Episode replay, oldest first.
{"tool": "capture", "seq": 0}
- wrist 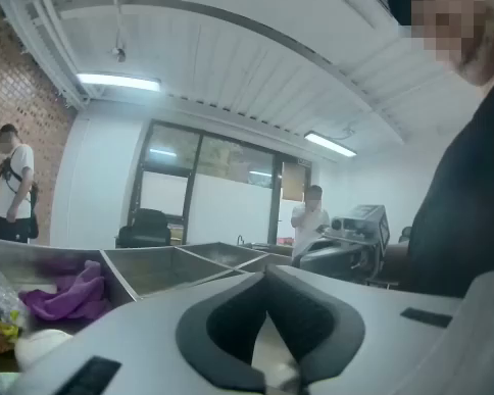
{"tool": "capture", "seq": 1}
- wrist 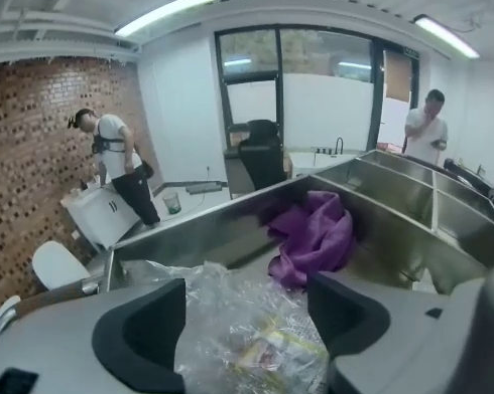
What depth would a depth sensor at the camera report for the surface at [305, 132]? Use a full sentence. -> The estimated depth of the surface at [305, 132] from the camera is 8.1 ft.
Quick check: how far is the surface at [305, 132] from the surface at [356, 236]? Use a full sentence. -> The distance separating the surface at [305, 132] and the surface at [356, 236] is roughly 8.7 ft.
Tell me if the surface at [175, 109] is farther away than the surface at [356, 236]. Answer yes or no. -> Yes
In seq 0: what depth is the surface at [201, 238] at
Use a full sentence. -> The surface at [201, 238] lies at roughly 9.0 ft from the camera.
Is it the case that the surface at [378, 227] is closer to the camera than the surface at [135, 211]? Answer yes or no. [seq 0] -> Yes
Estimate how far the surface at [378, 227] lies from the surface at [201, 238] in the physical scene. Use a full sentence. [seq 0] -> The distance separating the surface at [201, 238] and the surface at [378, 227] is roughly 9.3 ft.
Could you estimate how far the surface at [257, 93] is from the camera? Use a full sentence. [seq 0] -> Along the camera's viewing axis, the surface at [257, 93] is 6.4 ft out.
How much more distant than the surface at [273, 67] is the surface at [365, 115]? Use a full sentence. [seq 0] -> Along the viewing axis, the surface at [365, 115] lies beyond the surface at [273, 67] by 1.3 ft.
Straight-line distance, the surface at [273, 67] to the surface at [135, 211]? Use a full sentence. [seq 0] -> Taking depth into account, the surface at [273, 67] and the surface at [135, 211] are 6.7 ft apart.
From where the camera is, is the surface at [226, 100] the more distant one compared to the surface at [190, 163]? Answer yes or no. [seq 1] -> No
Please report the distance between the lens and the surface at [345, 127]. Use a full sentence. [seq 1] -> From the look of it, the surface at [345, 127] is 7.6 ft from the camera.
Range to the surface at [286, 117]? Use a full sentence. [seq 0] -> The z-distance from the camera to the surface at [286, 117] is 7.9 ft.
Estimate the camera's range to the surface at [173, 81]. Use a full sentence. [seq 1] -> Along the camera's viewing axis, the surface at [173, 81] is 6.4 ft out.
